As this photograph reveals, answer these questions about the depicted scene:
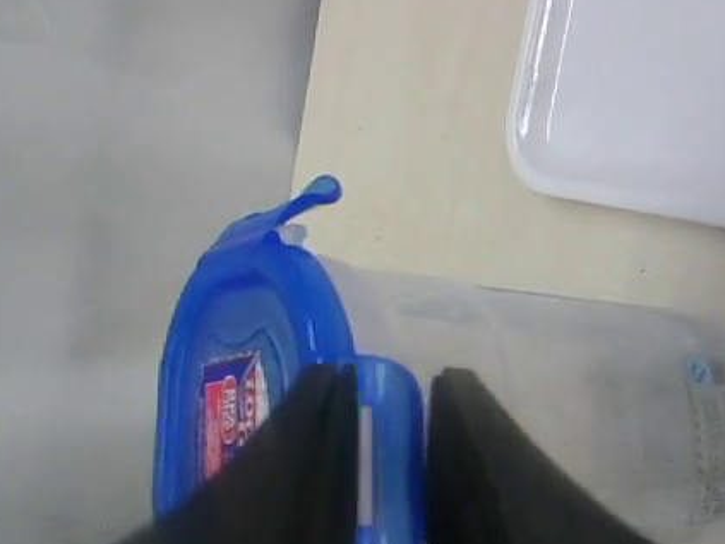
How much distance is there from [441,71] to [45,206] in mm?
239

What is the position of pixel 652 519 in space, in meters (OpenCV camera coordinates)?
(0.066, 0.056, 0.194)

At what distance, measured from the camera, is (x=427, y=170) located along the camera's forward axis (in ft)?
1.37

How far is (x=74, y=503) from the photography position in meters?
0.54

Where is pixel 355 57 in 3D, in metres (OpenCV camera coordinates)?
(-0.004, -0.126, 0.491)

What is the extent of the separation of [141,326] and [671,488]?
0.40m

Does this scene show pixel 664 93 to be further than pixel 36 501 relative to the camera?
No

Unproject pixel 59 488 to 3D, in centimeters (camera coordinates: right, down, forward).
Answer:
(-18.3, 13.0, 52.7)

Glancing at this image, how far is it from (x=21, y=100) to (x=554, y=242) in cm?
30.7

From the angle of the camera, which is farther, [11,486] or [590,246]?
[11,486]

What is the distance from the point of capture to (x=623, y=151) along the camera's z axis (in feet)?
1.00

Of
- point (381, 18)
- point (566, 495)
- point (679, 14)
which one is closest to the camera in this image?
point (566, 495)

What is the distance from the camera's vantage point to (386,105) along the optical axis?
0.46 meters

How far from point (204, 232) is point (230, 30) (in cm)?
12.7

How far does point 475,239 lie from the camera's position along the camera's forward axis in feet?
1.25

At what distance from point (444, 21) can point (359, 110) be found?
89mm

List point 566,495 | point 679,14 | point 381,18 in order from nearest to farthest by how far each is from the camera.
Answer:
1. point 566,495
2. point 679,14
3. point 381,18

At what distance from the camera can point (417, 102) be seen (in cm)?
43.1

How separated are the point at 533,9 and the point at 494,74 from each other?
3.9cm

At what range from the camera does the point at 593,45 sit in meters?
0.32

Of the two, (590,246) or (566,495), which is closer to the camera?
(566,495)

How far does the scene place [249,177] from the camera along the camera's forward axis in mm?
546

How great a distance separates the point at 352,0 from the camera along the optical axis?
0.50 metres
